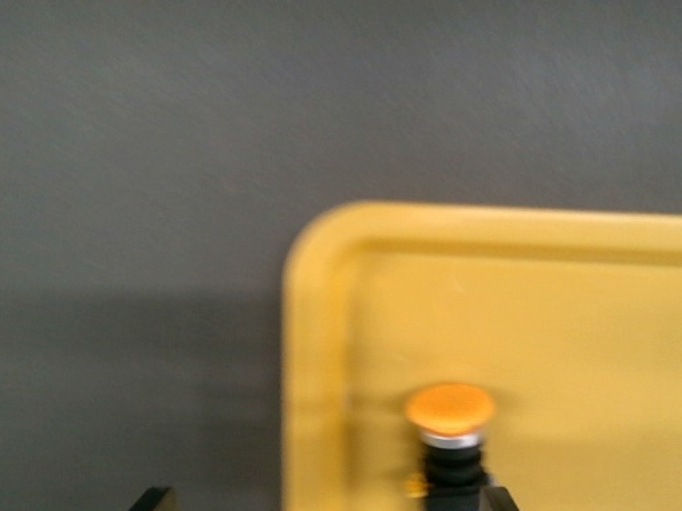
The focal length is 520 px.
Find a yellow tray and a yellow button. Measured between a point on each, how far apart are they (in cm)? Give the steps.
Yellow tray: at (618, 333), depth ≈ 24.7 cm
Yellow button: at (445, 408), depth ≈ 23.3 cm
Gap in the image plane ≈ 9.2 cm
Depth gap = 24.7 - 23.3 = 1.4 cm
Distance = sqrt(gap in the image plane^2 + depth gap^2) = sqrt(9.2^2 + 1.4^2) = 9.3 cm
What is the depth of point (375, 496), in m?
0.275
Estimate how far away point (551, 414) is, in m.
0.259
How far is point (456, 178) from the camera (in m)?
0.238
